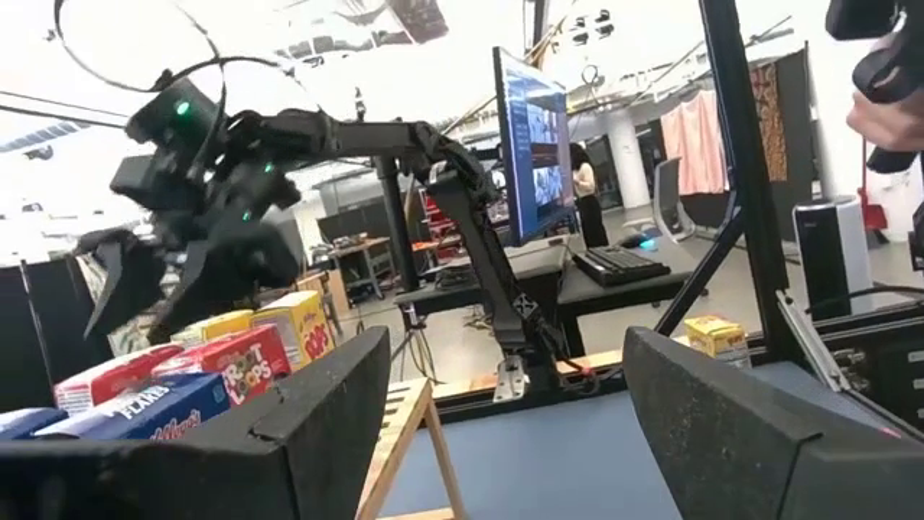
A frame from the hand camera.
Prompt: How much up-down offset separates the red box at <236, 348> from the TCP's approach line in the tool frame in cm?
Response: Down by 10.4 cm.

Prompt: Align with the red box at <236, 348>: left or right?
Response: Left.

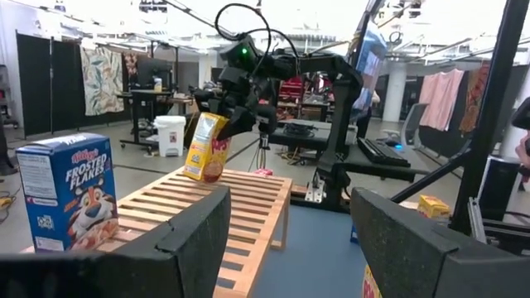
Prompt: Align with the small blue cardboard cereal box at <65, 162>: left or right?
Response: Left.

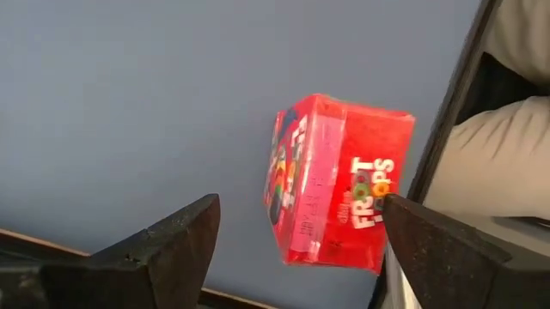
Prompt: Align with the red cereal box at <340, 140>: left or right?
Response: Right.

